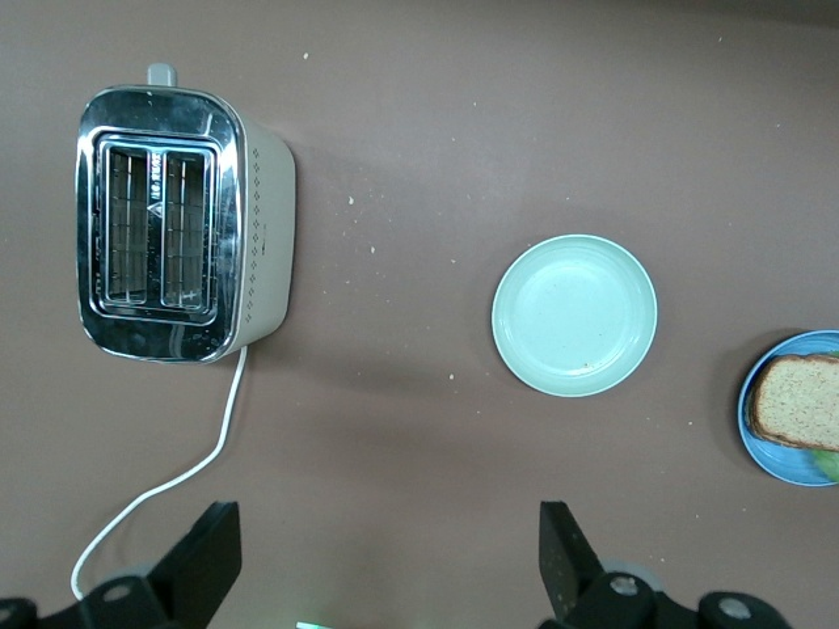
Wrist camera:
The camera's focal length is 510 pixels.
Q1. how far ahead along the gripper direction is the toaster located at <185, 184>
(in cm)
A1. 31.1 centimeters

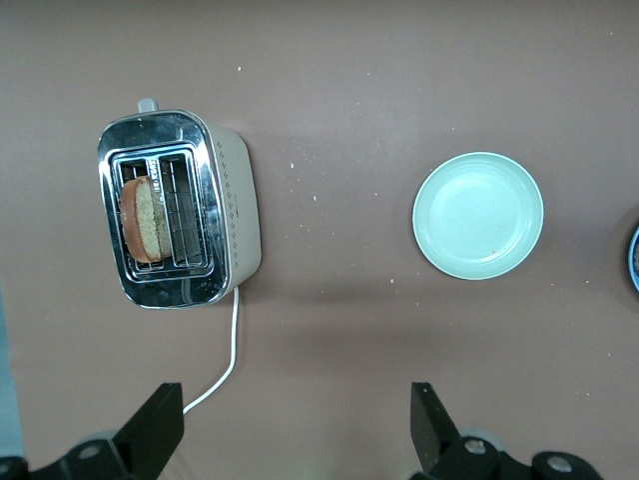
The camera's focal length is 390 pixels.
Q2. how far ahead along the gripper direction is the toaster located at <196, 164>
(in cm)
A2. 31.6 centimeters

